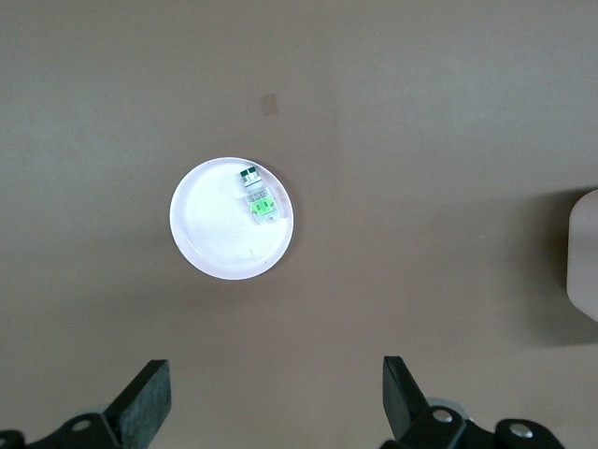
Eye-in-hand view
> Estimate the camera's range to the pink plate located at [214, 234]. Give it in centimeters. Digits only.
56.0
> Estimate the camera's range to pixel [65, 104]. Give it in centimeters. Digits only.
52.7
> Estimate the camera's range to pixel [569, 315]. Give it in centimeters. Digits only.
58.7
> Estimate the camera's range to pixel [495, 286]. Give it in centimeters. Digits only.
57.7
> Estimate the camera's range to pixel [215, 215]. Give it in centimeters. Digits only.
55.4
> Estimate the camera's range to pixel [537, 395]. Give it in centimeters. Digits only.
61.4
